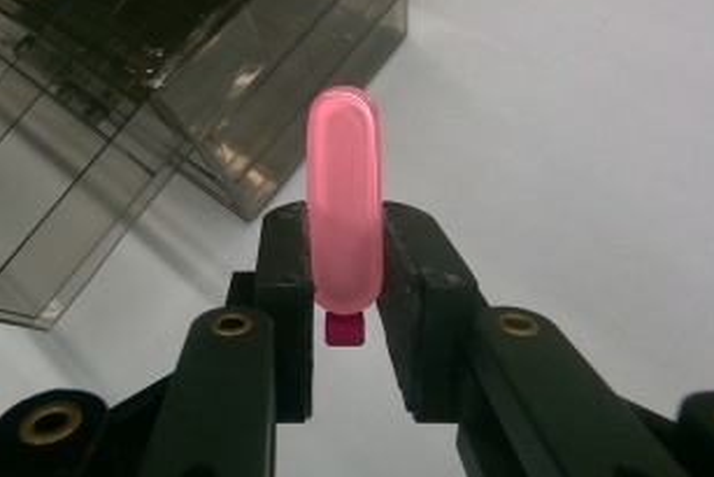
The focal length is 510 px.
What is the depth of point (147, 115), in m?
0.159
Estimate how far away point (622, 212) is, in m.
0.213
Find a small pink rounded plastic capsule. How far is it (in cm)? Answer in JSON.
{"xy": [336, 217], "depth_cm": 9.0}
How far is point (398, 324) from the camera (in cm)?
8.5
